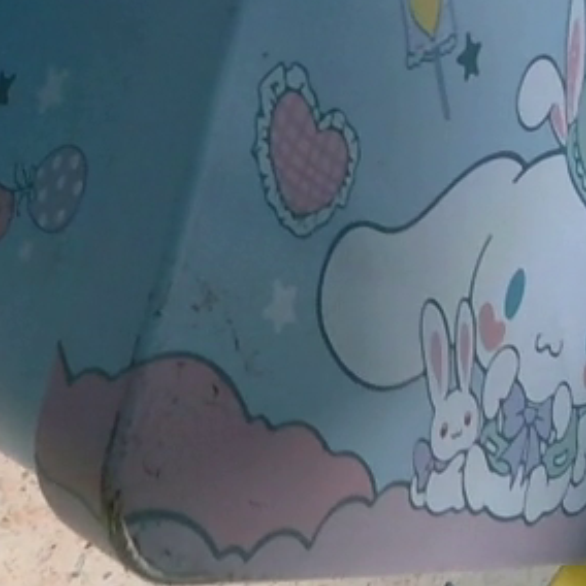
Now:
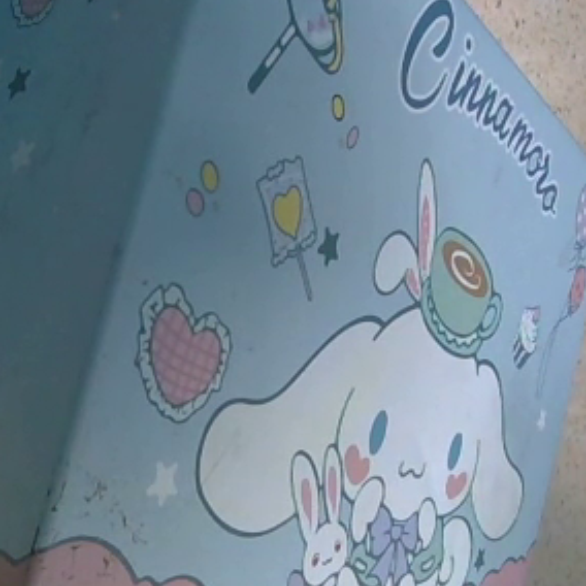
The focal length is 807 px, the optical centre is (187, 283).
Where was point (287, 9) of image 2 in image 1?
out of view
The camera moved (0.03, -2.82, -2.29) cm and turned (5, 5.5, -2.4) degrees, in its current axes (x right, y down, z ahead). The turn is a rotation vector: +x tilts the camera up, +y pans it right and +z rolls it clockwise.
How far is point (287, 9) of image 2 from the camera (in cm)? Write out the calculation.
Match in image 1: out of view, so can't triangulate
Depth ≈ 11.5 cm
